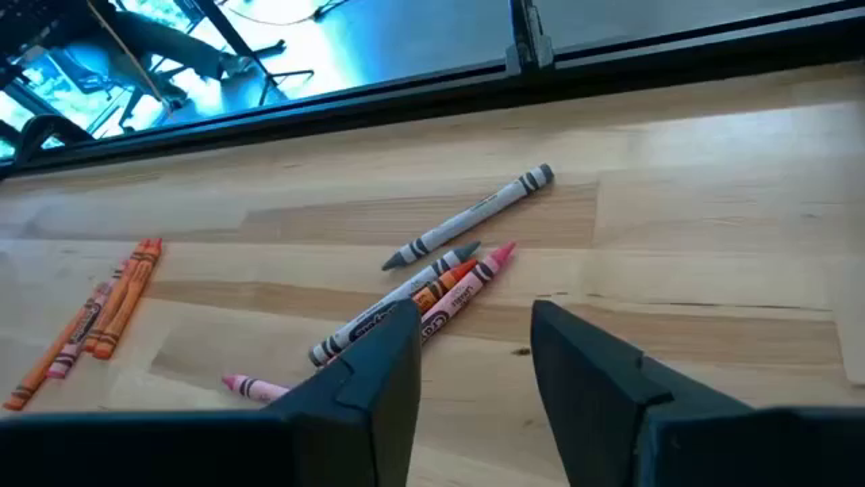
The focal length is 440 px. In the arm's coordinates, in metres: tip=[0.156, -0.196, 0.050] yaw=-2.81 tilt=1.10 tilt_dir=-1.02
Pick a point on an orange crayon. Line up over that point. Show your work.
Orange crayon: at (112, 332)
Going straight down, the gripper lands at: (543, 403)
Gap right in the image ≈ -0.256 m
Gap up in the image ≈ 0.074 m
Image right, in the arm's axes = (cos(yaw), sin(yaw)) = (cos(-2.81), sin(-2.81)) = (-0.946, -0.326)
Image up, in the arm's axes = (-sin(yaw), cos(yaw)) = (0.326, -0.946)
Move = gap right × image right + gap up × image up = -0.256 × (-0.946, -0.326) + 0.074 × (0.326, -0.946) = (0.266, 0.013) m
New position = tip + move = (0.156, -0.196) + (0.266, 0.013) = (0.422, -0.183) m
Distance to move = √(0.266² + 0.013²) = 0.266 m
Lined up already (within 0.02 m)? 0.266 ≥ 0.02, so no
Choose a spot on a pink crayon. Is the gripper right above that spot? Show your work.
Pink crayon: at (452, 303)
Going straight down, the gripper lands at: (543, 403)
Gap right in the image ≈ -0.031 m
Gap up in the image ≈ 0.045 m
Image right, in the arm's axes = (cos(yaw), sin(yaw)) = (cos(-2.81), sin(-2.81)) = (-0.946, -0.326)
Image up, in the arm's axes = (-sin(yaw), cos(yaw)) = (0.326, -0.946)
Move = gap right × image right + gap up × image up = -0.031 × (-0.946, -0.326) + 0.045 × (0.326, -0.946) = (0.044, -0.032) m
New position = tip + move = (0.156, -0.196) + (0.044, -0.032) = (0.200, -0.228) m
Distance to move = √(0.044² + (-0.032)²) = 0.054 m
Lined up (within 0.02 m)? 0.054 ≥ 0.02, so no
